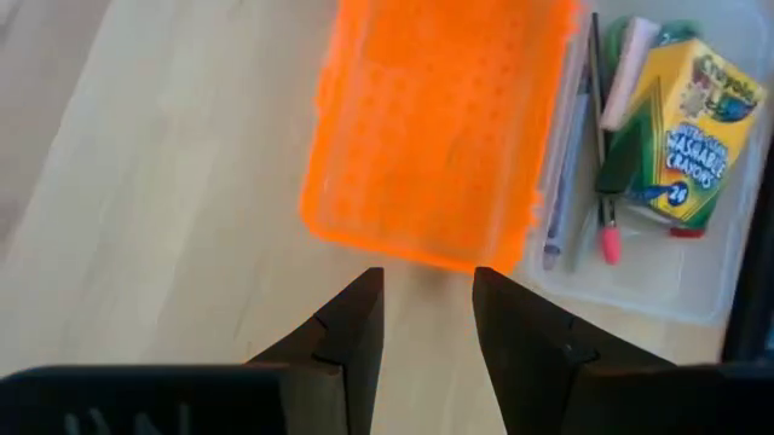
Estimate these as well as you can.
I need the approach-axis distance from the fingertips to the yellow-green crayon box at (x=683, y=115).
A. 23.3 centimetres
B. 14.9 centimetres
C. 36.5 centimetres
B
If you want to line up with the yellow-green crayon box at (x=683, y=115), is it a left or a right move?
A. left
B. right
B
